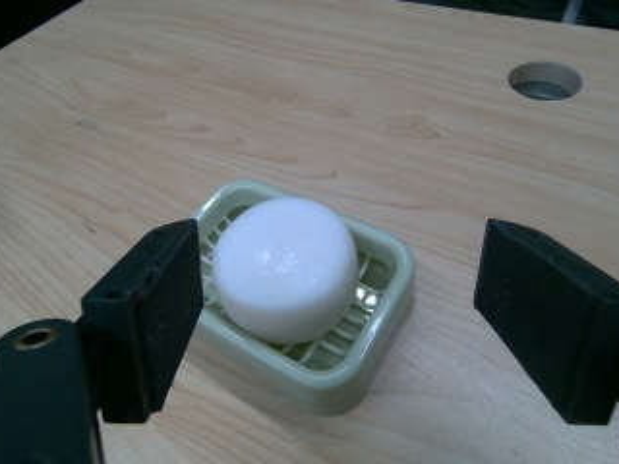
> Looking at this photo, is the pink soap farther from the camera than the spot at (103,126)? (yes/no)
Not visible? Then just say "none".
none
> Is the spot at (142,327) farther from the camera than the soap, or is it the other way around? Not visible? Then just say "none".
the soap
